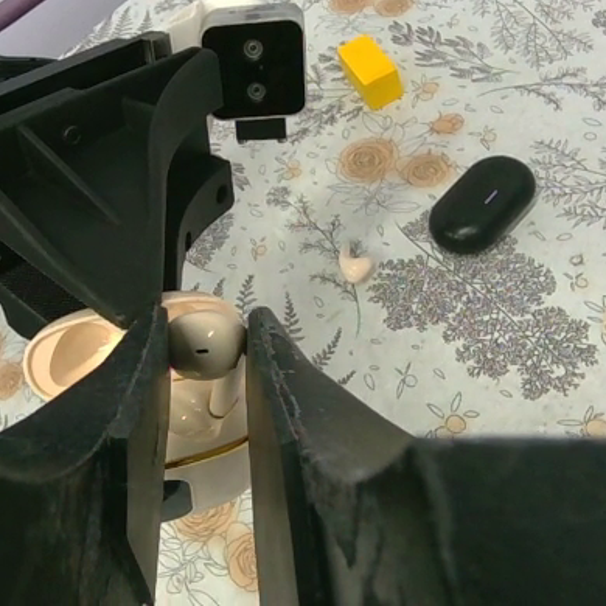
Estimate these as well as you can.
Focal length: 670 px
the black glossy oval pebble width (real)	3.8 centimeters
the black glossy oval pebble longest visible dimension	6.5 centimeters
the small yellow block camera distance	46.0 centimeters
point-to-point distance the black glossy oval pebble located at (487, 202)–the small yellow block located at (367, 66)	14.5 centimeters
